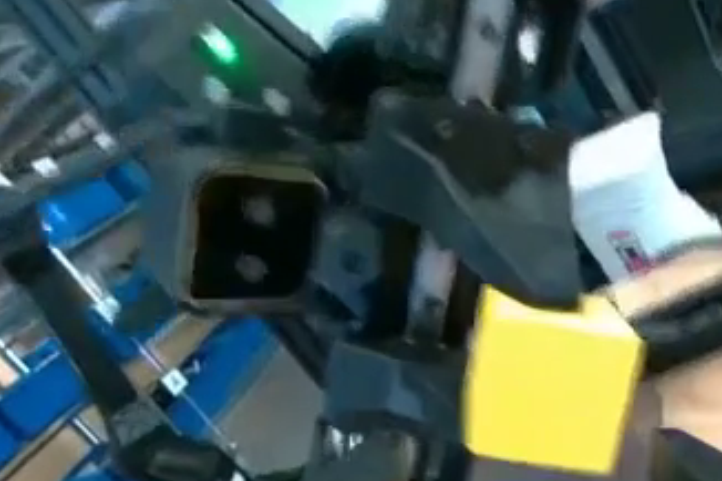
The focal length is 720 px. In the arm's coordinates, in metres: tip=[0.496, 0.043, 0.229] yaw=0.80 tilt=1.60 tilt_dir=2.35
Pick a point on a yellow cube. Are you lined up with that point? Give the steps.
Yellow cube: pixel (557, 360)
Spot straight below the gripper: below the image
Offset right in the image ≈ 0.009 m
Offset up in the image ≈ 0.034 m
Image right, in the arm's axes = (cos(yaw), sin(yaw)) = (cos(0.80), sin(0.80)) = (0.697, 0.717)
Image up, in the arm's axes = (-sin(yaw), cos(yaw)) = (-0.717, 0.697)
Move = offset right × image right + offset up × image up = 0.009 × (0.697, 0.717) + 0.034 × (-0.717, 0.697) = (-0.018, 0.030) m
Goal = tip + move = (0.496, 0.043) + (-0.018, 0.030) = (0.478, 0.073) m
Length of the move = √((-0.018)² + 0.030²) = 0.035 m
Lined up (within 0.02 m)? 0.035 ≥ 0.02, so no
